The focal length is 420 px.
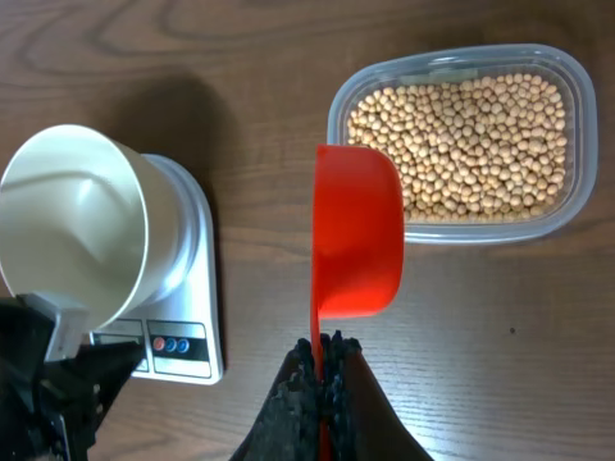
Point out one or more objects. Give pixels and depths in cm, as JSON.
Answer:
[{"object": "red scoop", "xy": [356, 231], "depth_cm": 10.2}, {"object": "white bowl", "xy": [67, 219], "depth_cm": 39.7}, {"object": "scale", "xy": [182, 277], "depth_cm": 38.2}]

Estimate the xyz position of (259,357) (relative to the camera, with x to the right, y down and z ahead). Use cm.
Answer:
(-4.5, 11.9, 39.0)

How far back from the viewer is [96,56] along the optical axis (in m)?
0.448

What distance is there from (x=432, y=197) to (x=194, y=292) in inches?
9.10

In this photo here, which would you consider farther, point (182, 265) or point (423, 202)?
point (182, 265)

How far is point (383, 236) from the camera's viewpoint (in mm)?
104

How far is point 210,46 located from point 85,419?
0.336 m

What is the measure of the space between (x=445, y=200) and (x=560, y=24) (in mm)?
160

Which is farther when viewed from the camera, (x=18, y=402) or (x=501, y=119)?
(x=18, y=402)

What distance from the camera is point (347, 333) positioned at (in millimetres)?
360

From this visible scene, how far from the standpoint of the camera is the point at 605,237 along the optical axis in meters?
0.292

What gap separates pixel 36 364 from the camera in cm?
28.3

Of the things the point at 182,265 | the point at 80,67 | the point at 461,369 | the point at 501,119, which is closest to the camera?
the point at 501,119

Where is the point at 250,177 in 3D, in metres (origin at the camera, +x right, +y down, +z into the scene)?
(-0.053, -0.049, 0.387)

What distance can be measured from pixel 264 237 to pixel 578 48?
0.939 feet

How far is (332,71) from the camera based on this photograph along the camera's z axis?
1.170 feet

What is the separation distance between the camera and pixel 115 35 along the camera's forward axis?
0.438m

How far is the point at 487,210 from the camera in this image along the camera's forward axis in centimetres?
26.8
